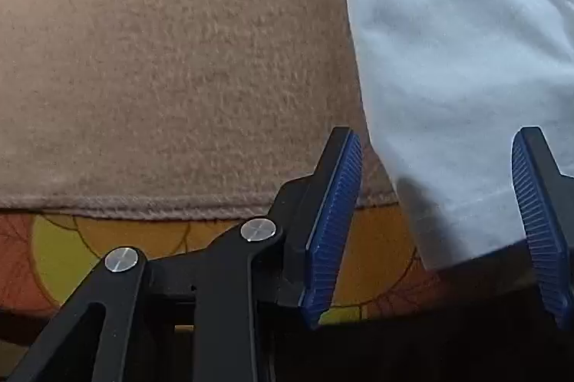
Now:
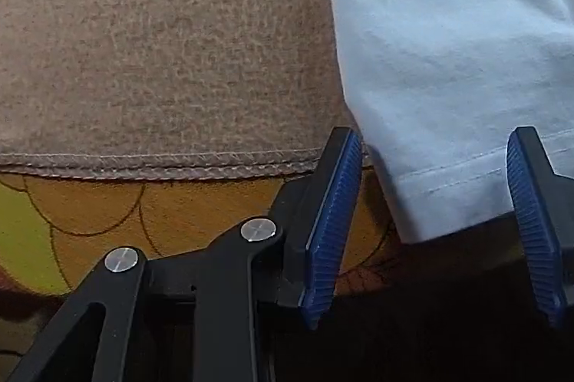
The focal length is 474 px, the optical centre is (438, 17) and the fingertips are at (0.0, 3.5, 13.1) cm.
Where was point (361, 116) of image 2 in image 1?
[386, 159]
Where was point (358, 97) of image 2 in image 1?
[383, 140]
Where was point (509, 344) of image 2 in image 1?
[528, 362]
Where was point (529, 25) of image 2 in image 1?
[538, 68]
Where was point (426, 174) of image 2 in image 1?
[447, 208]
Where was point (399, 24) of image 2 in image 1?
[418, 74]
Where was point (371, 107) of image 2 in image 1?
[395, 150]
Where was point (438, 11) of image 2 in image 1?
[453, 59]
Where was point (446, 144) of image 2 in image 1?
[464, 180]
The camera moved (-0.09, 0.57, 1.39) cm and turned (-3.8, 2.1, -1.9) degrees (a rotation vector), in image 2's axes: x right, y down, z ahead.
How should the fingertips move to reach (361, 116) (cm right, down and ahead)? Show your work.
Same point in image 1: (386, 159)
Lens distortion: small
With the camera's turn undone = (386, 159) rotated by (3.8, -2.1, 1.9) degrees = (365, 124)
Parallax in y = 124 − 116 = 8 px, too small to triangulate
Depth by eye ≈ 12.1 cm
Right of the camera = (x − centre x) × depth ÷ focal length = (361 − 438) × 12.1 ÷ 474 = -2.0 cm
Down from the camera = (y − centre y) × depth ÷ focal length = (116 − 17) × 12.1 ÷ 474 = 2.5 cm
From the fingertips = (right, down, depth) − fingertips = (-2.0, 2.5, 12.1) − (0.0, 3.5, 13.1) = (-2.0, -1.0, -1.0) cm
Is that point where the fingertips would close? maybe
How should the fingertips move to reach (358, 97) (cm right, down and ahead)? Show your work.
Same point in image 1: (383, 140)
Lens distortion: small
With the camera's turn undone = (383, 140) rotated by (3.8, -2.1, 1.9) degrees = (363, 105)
Parallax in y = 105 − 97 = 8 px, too small to triangulate
Depth by eye ≈ 12.3 cm
Right of the camera = (x − centre x) × depth ÷ focal length = (358 − 438) × 12.3 ÷ 474 = -2.1 cm
Down from the camera = (y − centre y) × depth ÷ focal length = (97 − 17) × 12.3 ÷ 474 = 2.1 cm
From the fingertips = (right, down, depth) − fingertips = (-2.1, 2.1, 12.3) − (0.0, 3.5, 13.1) = (-2.1, -1.4, -0.8) cm
Is that point where the fingertips would close? maybe
